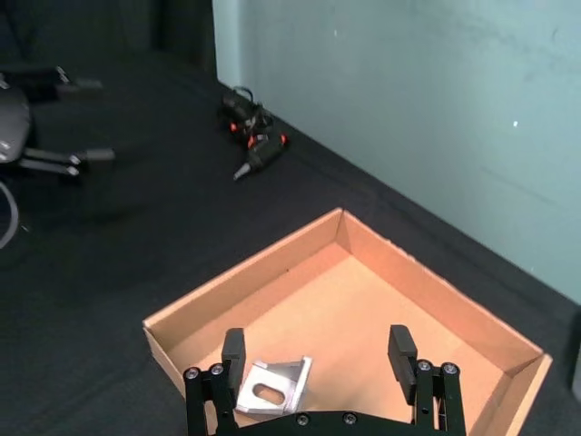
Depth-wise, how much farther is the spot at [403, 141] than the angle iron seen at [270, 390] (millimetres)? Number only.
481

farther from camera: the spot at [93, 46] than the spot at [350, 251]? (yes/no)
yes

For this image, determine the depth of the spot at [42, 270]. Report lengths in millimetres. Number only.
295

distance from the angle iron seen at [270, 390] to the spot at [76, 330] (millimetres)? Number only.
149

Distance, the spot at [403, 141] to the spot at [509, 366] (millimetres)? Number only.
531

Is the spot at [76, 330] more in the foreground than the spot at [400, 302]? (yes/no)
yes

